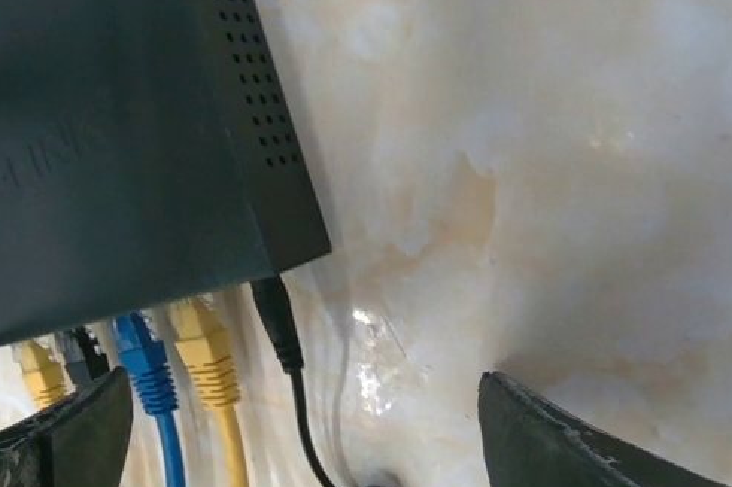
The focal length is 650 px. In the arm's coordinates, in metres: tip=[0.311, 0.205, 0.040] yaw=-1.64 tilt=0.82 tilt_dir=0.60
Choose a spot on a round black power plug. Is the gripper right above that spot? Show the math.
Round black power plug: at (278, 319)
Spot straight below the gripper: (360, 353)
Offset right in the image: about -0.014 m
Offset up in the image: about 0.011 m
Image right, in the arm's axes = (cos(yaw), sin(yaw)) = (cos(-1.64), sin(-1.64)) = (-0.069, -0.998)
Image up, in the arm's axes = (-sin(yaw), cos(yaw)) = (0.998, -0.069)
Move = offset right * image right + offset up * image up = -0.014 * (-0.069, -0.998) + 0.011 * (0.998, -0.069) = (0.012, 0.013) m
New position = tip + move = (0.311, 0.205) + (0.012, 0.013) = (0.323, 0.218) m
Length of the move = sqrt(0.012^2 + 0.013^2) = 0.018 m
Lined up (within 0.02 m)? 0.018 < 0.02, so yes
